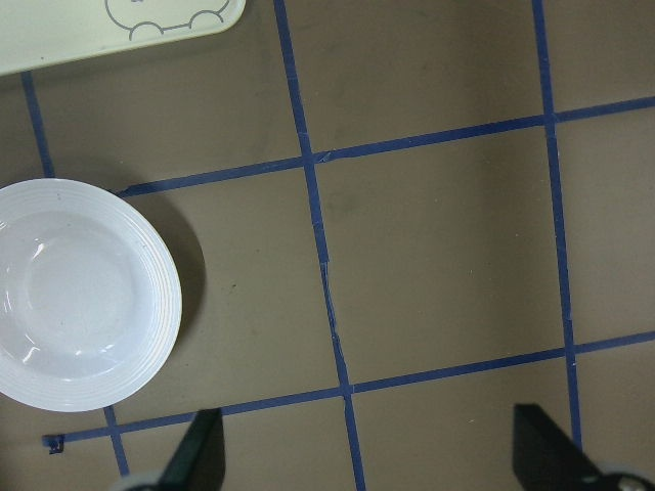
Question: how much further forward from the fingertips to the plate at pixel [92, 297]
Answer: 31.1 centimeters.

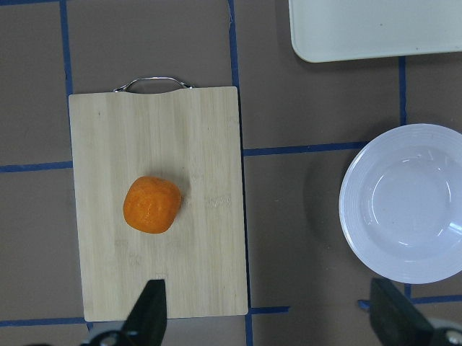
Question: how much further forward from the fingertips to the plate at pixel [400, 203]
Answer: 33.7 centimeters.

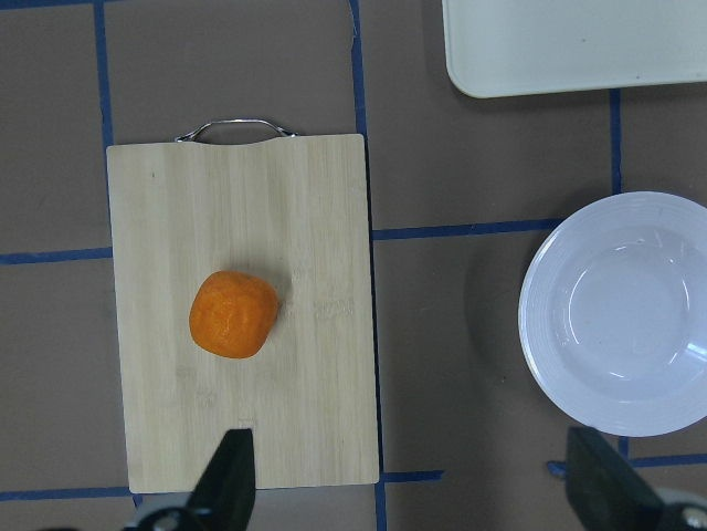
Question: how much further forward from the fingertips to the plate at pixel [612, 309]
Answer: 33.8 centimeters.

